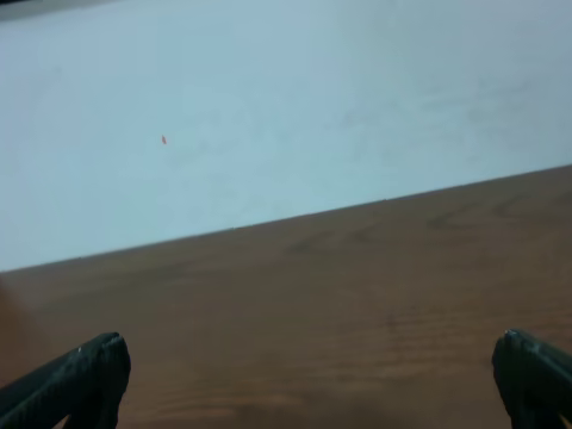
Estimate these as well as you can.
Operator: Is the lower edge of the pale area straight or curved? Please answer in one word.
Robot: Straight
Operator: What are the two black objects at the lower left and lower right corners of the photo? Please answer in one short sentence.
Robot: They are the fingers of the gripper.
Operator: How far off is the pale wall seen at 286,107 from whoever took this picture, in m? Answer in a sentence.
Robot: The camera is 0.567 m from the pale wall seen at 286,107.
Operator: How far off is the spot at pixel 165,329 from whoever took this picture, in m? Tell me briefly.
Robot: Roughly 0.460 m.
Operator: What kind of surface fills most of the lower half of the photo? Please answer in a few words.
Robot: A brown, wood-like surface
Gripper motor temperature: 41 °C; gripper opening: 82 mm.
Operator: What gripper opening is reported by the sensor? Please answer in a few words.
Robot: 82 mm
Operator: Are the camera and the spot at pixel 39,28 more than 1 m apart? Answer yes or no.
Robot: no
